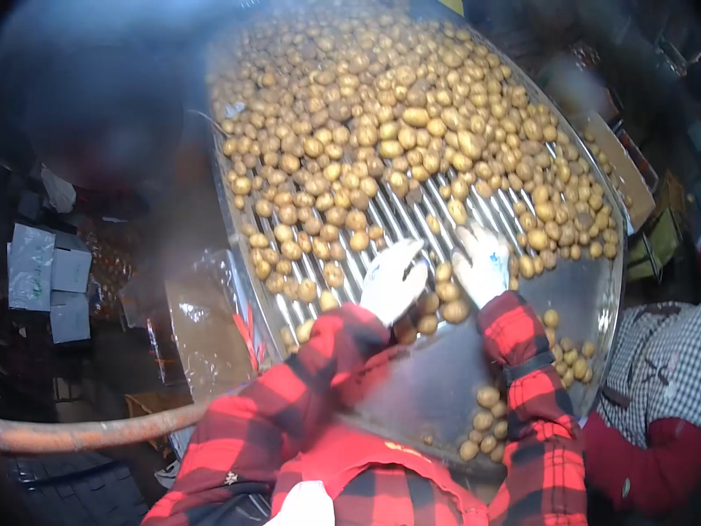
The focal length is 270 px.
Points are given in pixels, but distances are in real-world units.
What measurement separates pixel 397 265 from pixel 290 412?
0.846ft

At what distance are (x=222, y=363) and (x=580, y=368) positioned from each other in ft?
3.094

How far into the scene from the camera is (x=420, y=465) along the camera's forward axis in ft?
0.672

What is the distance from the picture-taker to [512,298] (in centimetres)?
34.9

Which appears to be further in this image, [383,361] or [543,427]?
[383,361]

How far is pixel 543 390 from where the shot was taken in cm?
24.9

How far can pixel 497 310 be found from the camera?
0.356 m

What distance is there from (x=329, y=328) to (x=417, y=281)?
149mm

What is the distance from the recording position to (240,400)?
274 millimetres

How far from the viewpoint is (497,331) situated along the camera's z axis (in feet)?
1.121

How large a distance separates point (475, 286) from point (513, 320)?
0.089 meters

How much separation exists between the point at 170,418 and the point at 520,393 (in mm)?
437

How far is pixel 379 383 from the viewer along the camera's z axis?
54.0 cm

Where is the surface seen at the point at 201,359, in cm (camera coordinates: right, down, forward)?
(-41.6, 27.1, 63.7)

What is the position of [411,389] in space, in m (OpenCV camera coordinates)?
(0.131, 0.274, 0.528)

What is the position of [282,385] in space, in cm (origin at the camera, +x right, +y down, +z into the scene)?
(-8.8, 15.9, 31.5)

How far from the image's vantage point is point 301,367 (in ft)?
1.093

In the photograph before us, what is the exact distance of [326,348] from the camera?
33.9cm

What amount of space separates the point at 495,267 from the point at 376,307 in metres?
0.206
